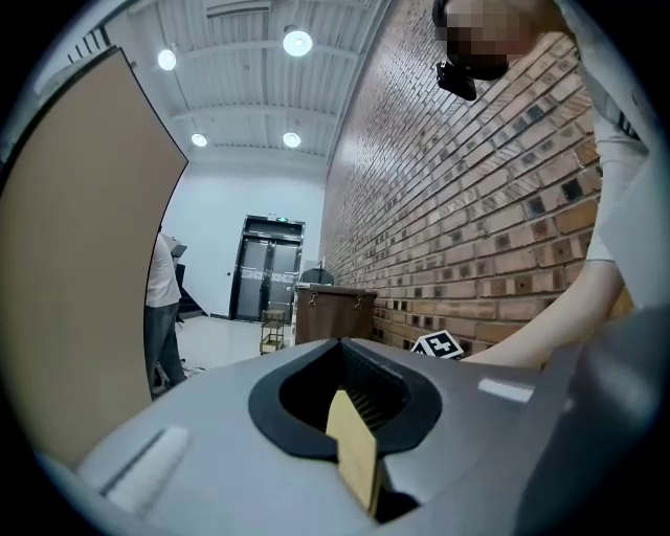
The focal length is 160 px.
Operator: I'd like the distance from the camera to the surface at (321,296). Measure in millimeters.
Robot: Around 727 mm.
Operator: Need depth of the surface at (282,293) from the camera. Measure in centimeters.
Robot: Estimated at 428.9 cm.
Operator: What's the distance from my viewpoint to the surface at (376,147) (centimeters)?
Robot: Roughly 119.9 cm from the viewpoint.
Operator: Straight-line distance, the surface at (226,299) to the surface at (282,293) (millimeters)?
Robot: It's about 1584 mm.
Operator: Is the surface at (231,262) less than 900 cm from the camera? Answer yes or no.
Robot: yes
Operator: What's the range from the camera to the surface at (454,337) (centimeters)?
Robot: Close to 42.0 cm.
